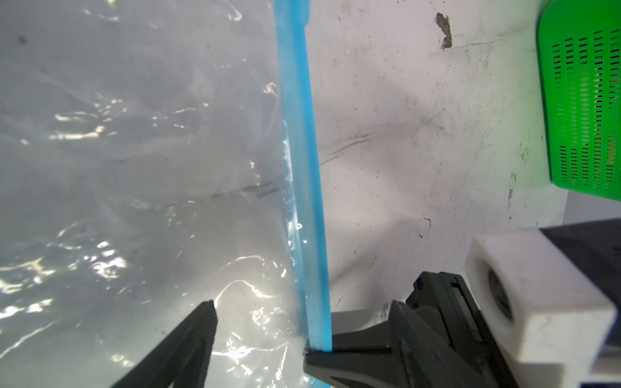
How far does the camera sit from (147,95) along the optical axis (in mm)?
95

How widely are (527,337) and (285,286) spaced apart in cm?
11.0

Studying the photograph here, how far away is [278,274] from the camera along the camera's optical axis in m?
0.14

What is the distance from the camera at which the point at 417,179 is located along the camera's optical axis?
19.8 cm

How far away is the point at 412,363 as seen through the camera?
7.9cm

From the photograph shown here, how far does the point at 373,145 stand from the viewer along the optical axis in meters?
0.17

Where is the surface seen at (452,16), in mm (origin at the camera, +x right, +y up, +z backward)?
(136, 151, -202)

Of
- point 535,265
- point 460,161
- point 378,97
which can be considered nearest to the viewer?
point 535,265

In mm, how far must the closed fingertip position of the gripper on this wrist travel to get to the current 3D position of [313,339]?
58

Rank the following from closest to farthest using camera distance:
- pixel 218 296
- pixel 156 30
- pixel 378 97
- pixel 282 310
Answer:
1. pixel 156 30
2. pixel 218 296
3. pixel 282 310
4. pixel 378 97

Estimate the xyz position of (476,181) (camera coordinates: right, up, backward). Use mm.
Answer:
(202, 10, -258)

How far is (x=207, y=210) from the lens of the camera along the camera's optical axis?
0.365 feet

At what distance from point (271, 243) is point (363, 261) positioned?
82mm

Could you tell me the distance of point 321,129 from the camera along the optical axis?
0.14 m

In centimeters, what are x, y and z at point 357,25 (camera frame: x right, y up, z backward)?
(3.5, 10.4, -14.7)

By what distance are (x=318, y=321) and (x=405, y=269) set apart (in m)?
0.11

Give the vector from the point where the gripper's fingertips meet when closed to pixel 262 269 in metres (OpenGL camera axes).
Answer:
(-0.025, 0.007, -0.036)

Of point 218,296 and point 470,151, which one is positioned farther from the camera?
point 470,151

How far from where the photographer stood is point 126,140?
92 millimetres

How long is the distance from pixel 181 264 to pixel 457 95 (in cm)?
27.2

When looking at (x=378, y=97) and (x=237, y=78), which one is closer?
(x=237, y=78)

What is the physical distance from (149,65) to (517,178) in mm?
449

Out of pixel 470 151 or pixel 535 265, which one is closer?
pixel 535 265

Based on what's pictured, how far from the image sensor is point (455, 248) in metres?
0.25

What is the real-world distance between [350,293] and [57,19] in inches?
8.01

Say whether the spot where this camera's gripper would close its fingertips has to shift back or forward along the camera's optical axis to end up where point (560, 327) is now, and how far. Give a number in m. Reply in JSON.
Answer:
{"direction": "back", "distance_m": 0.030}

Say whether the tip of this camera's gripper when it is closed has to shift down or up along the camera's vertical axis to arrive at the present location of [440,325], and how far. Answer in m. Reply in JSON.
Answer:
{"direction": "down", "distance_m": 0.019}
